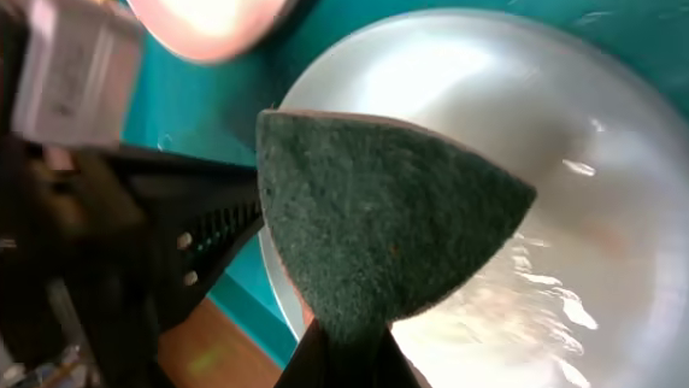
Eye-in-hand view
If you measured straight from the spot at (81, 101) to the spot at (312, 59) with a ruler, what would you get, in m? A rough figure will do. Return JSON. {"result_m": 0.10}
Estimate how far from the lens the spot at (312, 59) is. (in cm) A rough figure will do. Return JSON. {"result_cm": 19}
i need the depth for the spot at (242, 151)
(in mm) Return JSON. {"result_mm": 232}
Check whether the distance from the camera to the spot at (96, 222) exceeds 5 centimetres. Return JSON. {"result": true}
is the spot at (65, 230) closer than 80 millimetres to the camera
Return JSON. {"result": false}
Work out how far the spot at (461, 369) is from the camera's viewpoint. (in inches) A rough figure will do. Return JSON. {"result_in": 7}
